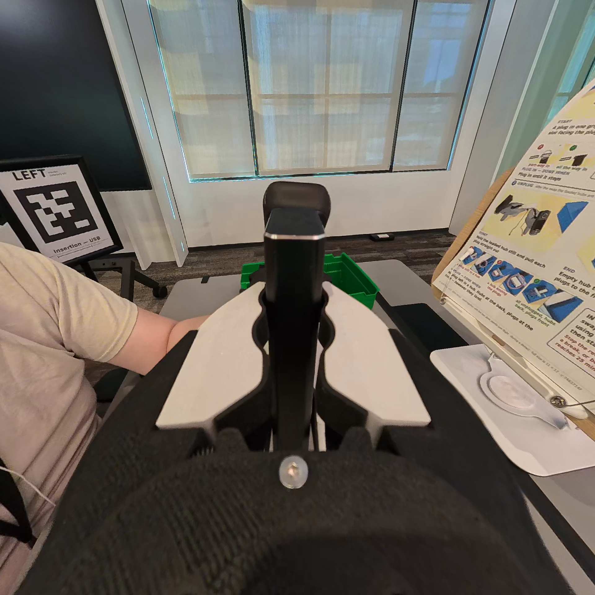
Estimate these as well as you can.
**Question:** Need the closer of pixel column 554, row 275 and pixel column 157, row 215 to the camera.
**Answer:** pixel column 554, row 275

**Question:** What's the z-distance of pixel column 93, row 573 from the camera? Give it in metres. Just the number.
**Answer:** 0.04

**Question:** Measure pixel column 244, row 131 to pixel column 93, row 573, straight line. Give it in metres. Just the number.
**Answer:** 3.03

**Question:** Could you estimate how far pixel column 44, row 438 is from the camera? Give it in metres. Just the number.
**Answer:** 0.32

